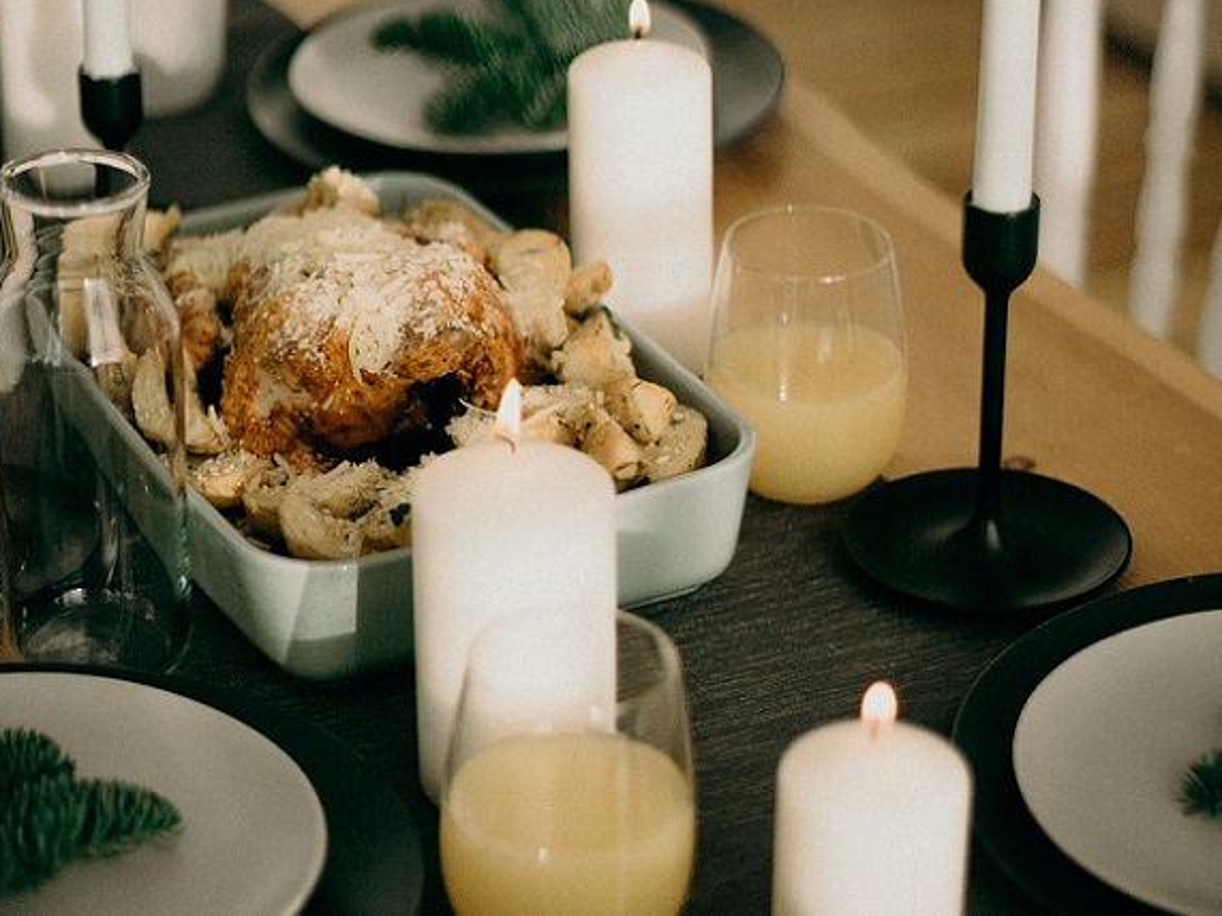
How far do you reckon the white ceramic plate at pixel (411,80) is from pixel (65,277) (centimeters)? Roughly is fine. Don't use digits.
Fifty-two centimetres.
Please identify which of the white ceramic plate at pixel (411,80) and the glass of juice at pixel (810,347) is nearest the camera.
The glass of juice.
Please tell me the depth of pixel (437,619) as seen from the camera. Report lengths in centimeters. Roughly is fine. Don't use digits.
One hundred eighteen centimetres.
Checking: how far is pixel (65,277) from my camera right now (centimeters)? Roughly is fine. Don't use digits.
One hundred twenty-seven centimetres.
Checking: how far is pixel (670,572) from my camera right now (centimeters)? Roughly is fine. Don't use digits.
One hundred thirty-three centimetres.
